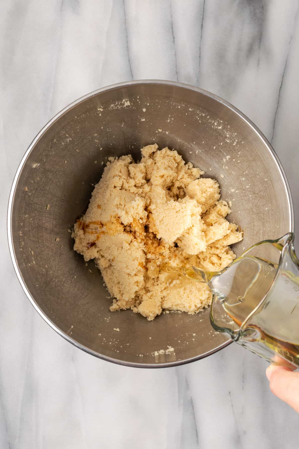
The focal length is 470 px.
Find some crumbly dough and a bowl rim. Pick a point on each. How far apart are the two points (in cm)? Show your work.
Crumbly dough: pixel (155, 231), depth ≈ 40.5 cm
Bowl rim: pixel (29, 151), depth ≈ 36.0 cm
Difference across the image ≈ 11.5 cm
Depth difference = 40.5 − 36.0 = 4.5 cm
Straight-line distance = √(difference across the image² + depth difference²) = √(11.5² + 4.5²) = 12.3 cm
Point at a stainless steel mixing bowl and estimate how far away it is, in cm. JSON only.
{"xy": [71, 190], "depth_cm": 40.8}
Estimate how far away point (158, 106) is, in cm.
39.1
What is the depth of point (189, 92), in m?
0.372
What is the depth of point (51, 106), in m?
0.439
